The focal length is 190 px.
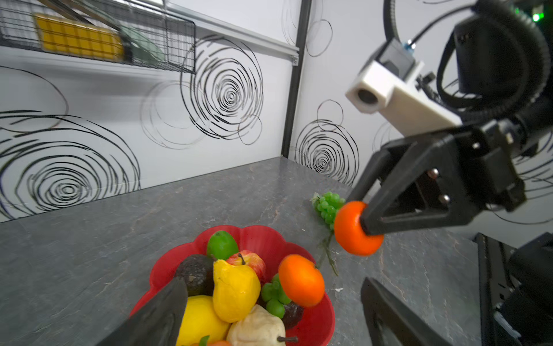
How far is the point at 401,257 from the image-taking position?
427 mm

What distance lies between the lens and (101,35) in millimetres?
298

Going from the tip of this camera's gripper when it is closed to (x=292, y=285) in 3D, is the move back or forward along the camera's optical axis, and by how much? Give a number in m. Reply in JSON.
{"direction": "forward", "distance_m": 0.068}

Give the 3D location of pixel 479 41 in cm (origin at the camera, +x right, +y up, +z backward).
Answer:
(16.8, 10.4, -15.8)

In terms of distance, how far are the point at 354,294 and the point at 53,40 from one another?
1.916 feet

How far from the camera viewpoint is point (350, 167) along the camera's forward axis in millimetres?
775

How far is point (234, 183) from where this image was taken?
2.086 feet

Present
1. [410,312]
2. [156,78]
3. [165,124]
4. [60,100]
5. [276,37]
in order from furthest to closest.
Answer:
[276,37]
[165,124]
[156,78]
[60,100]
[410,312]

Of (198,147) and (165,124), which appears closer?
(165,124)

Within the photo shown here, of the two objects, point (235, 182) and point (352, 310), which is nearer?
point (352, 310)

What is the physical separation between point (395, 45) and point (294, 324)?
308 mm

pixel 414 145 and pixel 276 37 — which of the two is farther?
pixel 276 37

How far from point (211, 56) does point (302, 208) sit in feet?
1.700

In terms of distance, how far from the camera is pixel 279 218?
502 mm

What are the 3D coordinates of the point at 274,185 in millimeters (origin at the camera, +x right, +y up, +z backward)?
(-3, -30, -658)

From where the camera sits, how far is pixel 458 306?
0.339 meters

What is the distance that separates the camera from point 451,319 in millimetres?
316

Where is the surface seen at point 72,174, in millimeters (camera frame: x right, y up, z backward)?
(-491, 5, -467)

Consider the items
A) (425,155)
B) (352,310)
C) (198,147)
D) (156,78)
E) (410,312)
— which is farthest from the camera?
(198,147)

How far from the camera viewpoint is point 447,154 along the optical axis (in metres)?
0.144

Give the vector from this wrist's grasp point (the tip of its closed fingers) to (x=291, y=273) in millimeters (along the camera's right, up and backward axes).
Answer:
(15, -27, -70)

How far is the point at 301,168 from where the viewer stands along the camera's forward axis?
816 millimetres

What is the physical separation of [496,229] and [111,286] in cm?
90.4

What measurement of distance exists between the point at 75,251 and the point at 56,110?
0.297m

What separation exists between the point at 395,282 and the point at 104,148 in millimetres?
726

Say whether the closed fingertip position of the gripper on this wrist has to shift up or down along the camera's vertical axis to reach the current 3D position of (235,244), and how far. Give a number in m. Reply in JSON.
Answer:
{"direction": "down", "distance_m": 0.059}

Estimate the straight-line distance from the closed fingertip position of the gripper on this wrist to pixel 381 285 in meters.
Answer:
0.049
